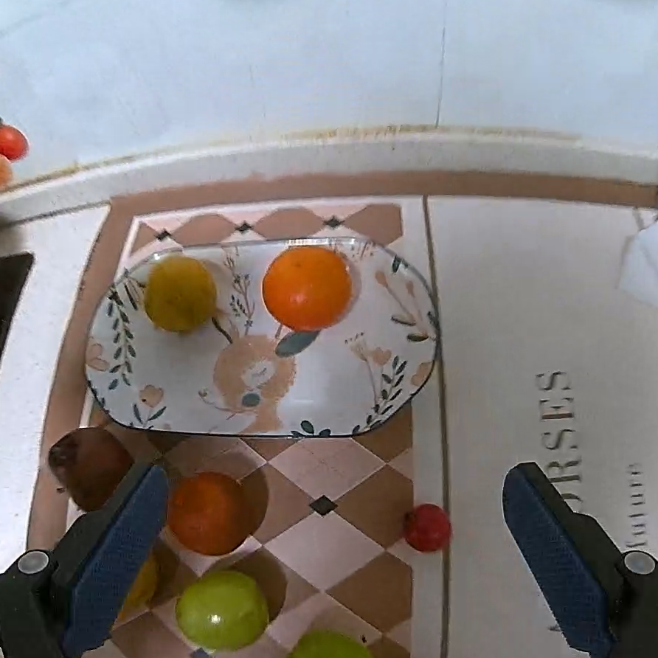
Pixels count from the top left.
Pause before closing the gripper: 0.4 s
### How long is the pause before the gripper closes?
The pause before the gripper closes is 0.4 s.

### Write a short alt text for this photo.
An open robot gripper above a table with colourful fruit, some of it on a patterned plate.

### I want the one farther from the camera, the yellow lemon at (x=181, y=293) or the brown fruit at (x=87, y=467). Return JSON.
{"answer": "yellow lemon"}

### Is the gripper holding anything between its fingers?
No, the gripper's fingers are open and not holding anything.

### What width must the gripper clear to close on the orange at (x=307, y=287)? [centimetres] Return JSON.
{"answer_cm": 6.5}

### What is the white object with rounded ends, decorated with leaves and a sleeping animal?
A decorated plate or tray

